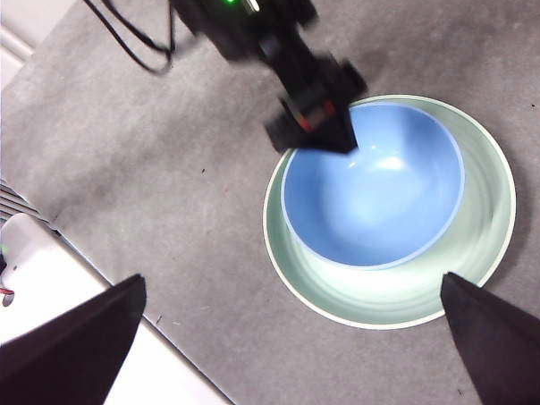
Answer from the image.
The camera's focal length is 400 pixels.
The gripper is lined up with the green plate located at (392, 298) once it moves 2.9 inches right and 4.5 inches down.
Taken left-right from the claw, the blue bowl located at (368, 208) is located 2.5 inches right.
